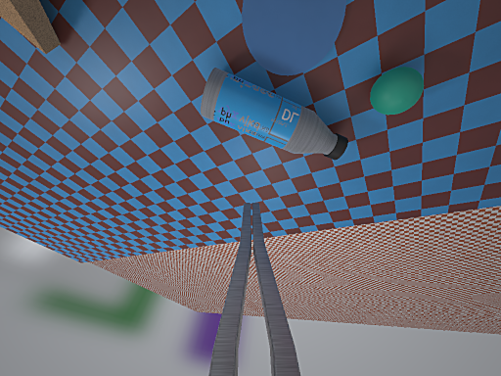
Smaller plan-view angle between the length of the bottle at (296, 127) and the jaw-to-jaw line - 20 degrees
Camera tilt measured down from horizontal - 43 degrees
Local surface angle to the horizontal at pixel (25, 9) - 90 degrees
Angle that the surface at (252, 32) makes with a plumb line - 90 degrees
